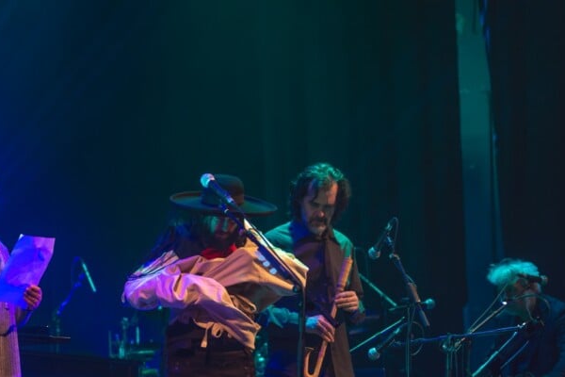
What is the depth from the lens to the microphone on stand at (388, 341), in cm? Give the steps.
Opposite edges: (367, 354), (407, 324)
True size across the line of sight ≈ 28.2 cm
Apparent size = √((407 - 367)² + (354 - 324)²) = 50 px
Focal length ≈ 870 px
Distance = focal length × true size / apparent size = 870 × 28.2 / 50 = 490.7 cm
